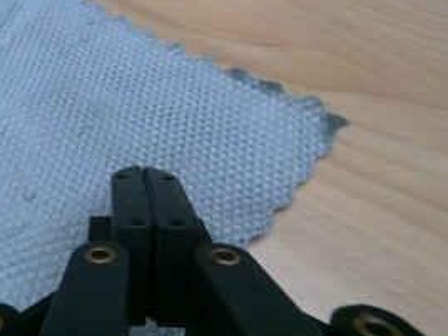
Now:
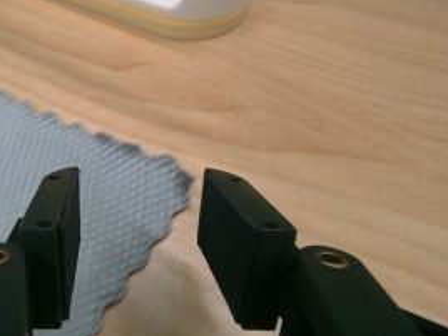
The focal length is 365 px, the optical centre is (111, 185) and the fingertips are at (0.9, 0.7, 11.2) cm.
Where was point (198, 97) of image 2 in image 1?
[246, 31]
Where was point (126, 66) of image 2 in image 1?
out of view
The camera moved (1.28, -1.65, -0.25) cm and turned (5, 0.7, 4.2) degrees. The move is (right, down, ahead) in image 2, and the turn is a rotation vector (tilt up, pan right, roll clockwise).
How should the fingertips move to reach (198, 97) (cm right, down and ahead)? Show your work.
Same point in image 1: (246, 31)
Lens distortion: small
Corrected for the turn = (246, 31) rotated by (-5, -0.7, -4.2) degrees = (227, 59)
Parallax in y = 59 - 97 = -38 px
Pixels from centre = 59 - 185 = -126 px
Depth = (focal length * move down - pixels from centre * move ahead) / parallax = (365 * (-1.65) - (-126) * (-0.25)) / (-38) = (-602.25 - 31.5) / (-38) = -633.75 / (-38) = 16.7 cm
Right of the camera = (x - centre x) * depth / focal length = (198 - 111) * 16.7 / 365 = 4.0 cm
Down from the camera = (y - centre y) * depth / focal length = (97 - 185) * 16.7 / 365 = -4.0 cm
Offset = (right, down, depth) - fingertips = (4.0, -4.0, 16.7) - (0.9, 0.7, 11.2) = (3.1, -4.7, 5.5) cm
If I closed now, would that point be between the fingertips? no
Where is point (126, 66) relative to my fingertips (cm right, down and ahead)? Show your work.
Same point in image 1: out of view, so can't triangulate
Depth ≈ 17.7 cm
Right of the camera = (x - centre x) * depth / focal length = (126 - 111) * 17.7 / 365 = 0.7 cm
Down from the camera = (y - centre y) * depth / focal length = (66 - 185) * 17.7 / 365 = -5.8 cm
Offset = (right, down, depth) - fingertips = (0.7, -5.8, 17.7) - (0.9, 0.7, 11.2) = (-0.2, -6.5, 6.5) cm
If I closed now, would that point be between the fingertips? no
